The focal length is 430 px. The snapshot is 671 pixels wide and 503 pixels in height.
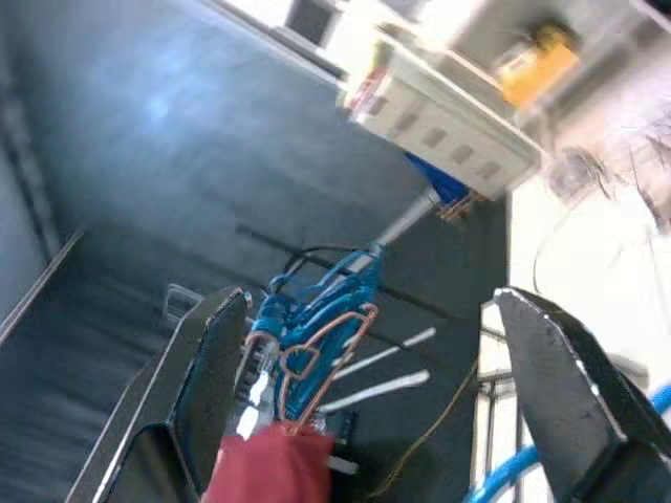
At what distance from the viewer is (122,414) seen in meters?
0.07

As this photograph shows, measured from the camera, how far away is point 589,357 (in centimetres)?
7.4

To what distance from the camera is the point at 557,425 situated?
8.0 centimetres

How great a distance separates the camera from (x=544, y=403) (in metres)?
0.09

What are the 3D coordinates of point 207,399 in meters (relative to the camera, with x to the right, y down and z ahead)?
(-0.024, 0.027, 0.077)

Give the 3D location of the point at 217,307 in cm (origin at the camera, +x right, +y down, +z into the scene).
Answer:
(-2.6, 1.3, 9.0)

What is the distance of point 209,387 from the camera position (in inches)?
3.05

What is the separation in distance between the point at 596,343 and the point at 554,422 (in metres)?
0.02

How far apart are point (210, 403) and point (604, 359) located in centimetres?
7.1

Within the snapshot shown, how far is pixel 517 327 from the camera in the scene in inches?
3.97

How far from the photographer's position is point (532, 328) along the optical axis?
9.3cm

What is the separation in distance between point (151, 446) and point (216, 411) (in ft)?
0.06

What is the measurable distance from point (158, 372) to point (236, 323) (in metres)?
0.03

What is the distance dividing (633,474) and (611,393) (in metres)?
0.01

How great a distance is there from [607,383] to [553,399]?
0.047ft

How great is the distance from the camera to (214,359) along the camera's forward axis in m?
0.08

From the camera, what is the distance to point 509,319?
0.11 metres

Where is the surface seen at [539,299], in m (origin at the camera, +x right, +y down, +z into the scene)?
(0.047, 0.012, 0.100)
